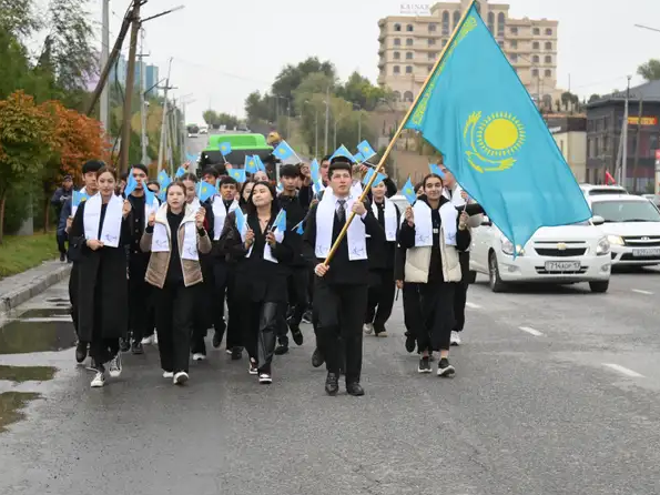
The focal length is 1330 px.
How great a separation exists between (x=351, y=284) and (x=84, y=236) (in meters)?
2.35

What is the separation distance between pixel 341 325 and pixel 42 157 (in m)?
21.9

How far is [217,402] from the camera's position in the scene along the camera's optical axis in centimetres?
1028

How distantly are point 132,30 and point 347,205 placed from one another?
1193 inches

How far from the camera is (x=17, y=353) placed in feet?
45.0

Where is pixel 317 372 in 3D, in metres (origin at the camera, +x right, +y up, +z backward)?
(-0.11, -1.13, -12.08)

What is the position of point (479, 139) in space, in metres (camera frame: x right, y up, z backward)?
(1.21, 0.87, -10.73)

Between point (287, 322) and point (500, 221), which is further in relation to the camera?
point (287, 322)

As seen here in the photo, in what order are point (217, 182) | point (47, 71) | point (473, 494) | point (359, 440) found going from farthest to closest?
point (47, 71), point (217, 182), point (359, 440), point (473, 494)

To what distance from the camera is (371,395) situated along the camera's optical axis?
10.5 m

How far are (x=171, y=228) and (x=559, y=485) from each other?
5.45m

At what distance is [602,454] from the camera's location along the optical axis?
7.93 meters

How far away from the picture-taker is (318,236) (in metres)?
10.8

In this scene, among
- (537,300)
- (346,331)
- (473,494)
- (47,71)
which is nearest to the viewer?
(473,494)

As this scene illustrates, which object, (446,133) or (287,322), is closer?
(446,133)

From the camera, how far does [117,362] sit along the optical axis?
11.9 metres

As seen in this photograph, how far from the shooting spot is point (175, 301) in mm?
11536

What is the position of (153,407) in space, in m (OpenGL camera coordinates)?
(-1.33, -1.20, -10.03)

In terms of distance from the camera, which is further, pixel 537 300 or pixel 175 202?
pixel 537 300

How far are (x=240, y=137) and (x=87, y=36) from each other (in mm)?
9318

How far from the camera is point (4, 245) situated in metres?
31.7

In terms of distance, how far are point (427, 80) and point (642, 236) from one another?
16.5 metres

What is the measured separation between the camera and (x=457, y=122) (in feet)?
35.4
